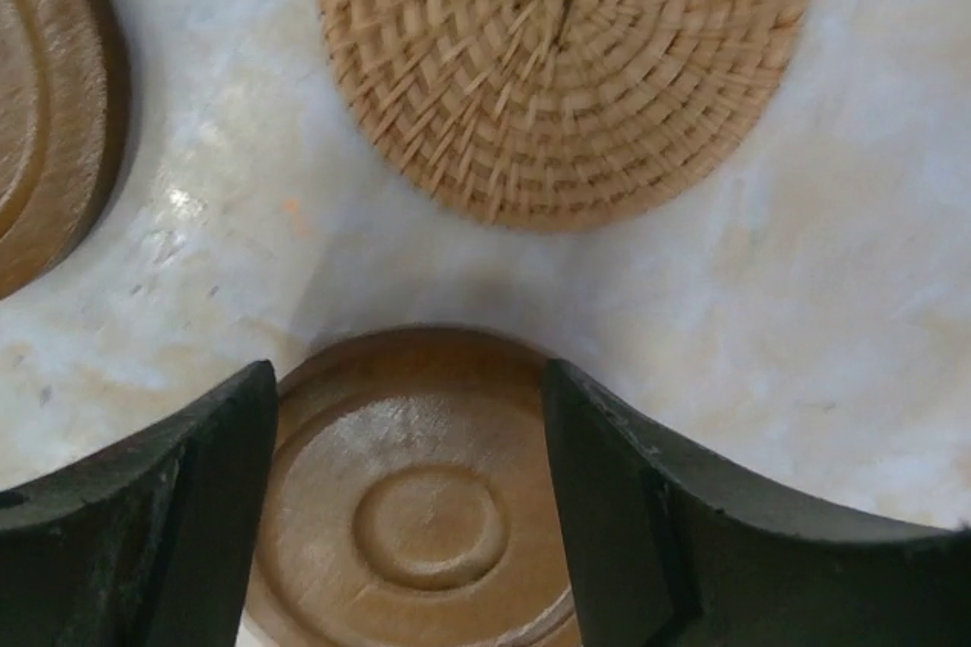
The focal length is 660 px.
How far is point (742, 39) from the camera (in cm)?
13.4
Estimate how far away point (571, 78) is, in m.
0.136
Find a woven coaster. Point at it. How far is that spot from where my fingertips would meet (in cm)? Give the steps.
Where the fingertips would meet: pixel (409, 375), depth: about 14.9 cm
Woven coaster: pixel (558, 43), depth: about 13.3 cm
Ahead = object depth - fingertip depth = 13.3 - 14.9 = -1.6 cm
Right of the fingertips: about 3.1 cm
Down from the fingertips: about -6.9 cm
Total distance = sqrt(ahead^2 + right^2 + down^2) = sqrt((-1.6)^2 + 3.1^2 + (-6.9)^2) = 7.7 cm
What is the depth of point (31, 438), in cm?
16.8
